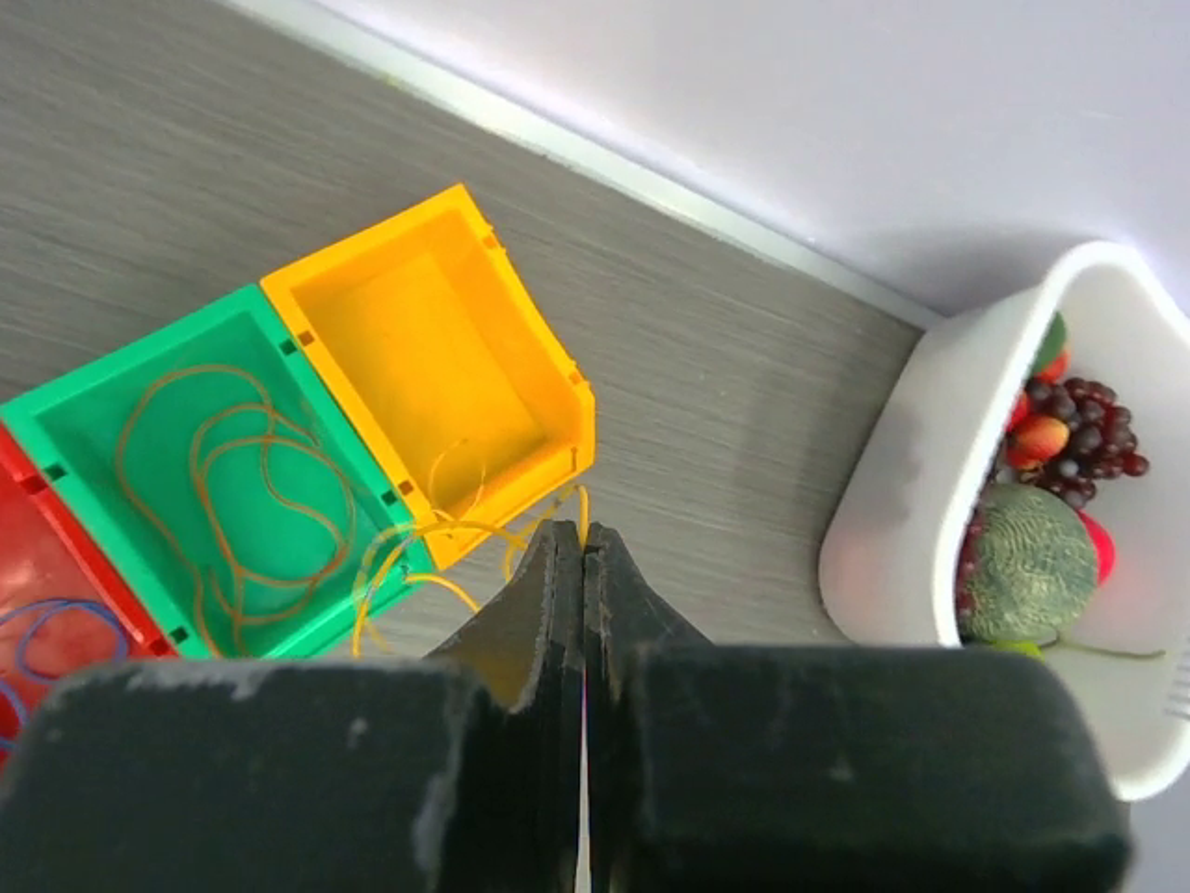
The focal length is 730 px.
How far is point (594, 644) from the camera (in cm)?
8.5
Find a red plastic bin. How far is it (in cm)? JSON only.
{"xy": [51, 559], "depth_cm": 37.4}
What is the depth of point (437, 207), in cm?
38.9
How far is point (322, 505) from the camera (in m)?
0.425
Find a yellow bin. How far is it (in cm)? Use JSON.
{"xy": [415, 317], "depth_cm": 45.7}
